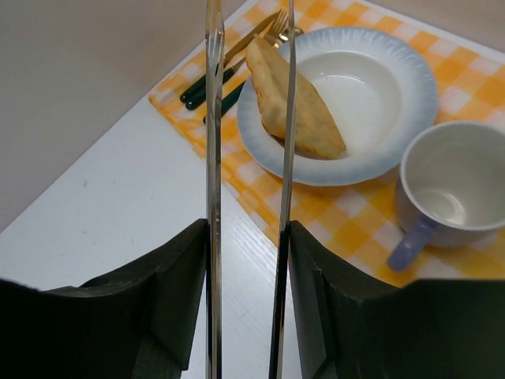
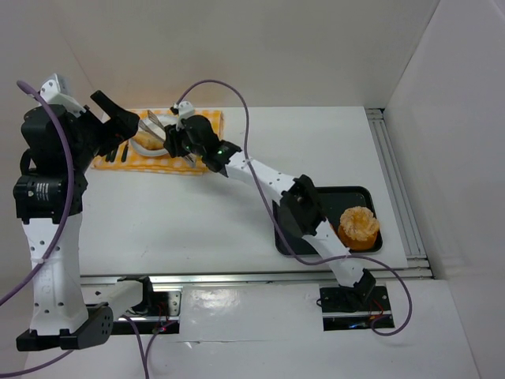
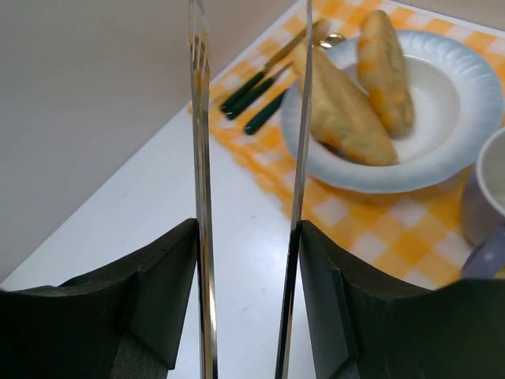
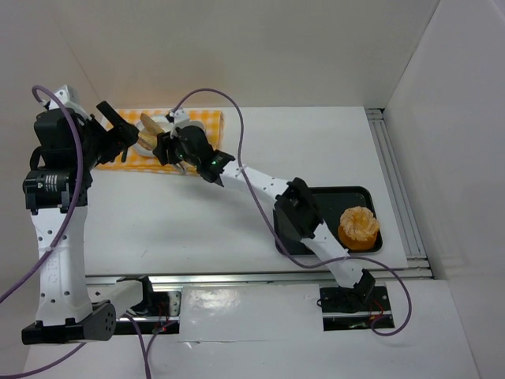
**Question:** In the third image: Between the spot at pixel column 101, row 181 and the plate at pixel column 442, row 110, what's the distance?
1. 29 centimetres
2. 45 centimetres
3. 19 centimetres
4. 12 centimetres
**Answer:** 2

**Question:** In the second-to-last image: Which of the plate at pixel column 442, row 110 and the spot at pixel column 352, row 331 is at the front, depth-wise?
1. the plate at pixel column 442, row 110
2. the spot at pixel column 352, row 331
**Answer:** 2

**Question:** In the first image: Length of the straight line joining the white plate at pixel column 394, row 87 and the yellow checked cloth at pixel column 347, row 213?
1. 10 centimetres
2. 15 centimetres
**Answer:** 2

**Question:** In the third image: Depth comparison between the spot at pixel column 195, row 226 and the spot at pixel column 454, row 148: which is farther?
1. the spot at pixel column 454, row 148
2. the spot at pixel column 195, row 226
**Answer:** 1

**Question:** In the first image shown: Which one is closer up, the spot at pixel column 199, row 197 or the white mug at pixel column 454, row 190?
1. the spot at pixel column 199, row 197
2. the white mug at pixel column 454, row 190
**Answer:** 2

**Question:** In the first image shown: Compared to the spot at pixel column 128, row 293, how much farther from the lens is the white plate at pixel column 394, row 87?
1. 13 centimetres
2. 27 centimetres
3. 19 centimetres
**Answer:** 2

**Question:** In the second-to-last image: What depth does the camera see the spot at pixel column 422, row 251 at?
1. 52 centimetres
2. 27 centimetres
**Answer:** 2

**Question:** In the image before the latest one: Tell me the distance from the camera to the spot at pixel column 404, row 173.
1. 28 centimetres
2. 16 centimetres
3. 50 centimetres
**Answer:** 1

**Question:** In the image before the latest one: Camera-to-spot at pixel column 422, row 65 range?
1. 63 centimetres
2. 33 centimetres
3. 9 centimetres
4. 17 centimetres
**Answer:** 2

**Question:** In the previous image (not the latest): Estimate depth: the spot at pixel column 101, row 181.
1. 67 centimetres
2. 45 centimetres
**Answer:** 2

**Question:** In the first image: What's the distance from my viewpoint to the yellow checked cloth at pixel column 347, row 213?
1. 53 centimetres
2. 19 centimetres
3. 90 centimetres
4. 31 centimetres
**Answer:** 4

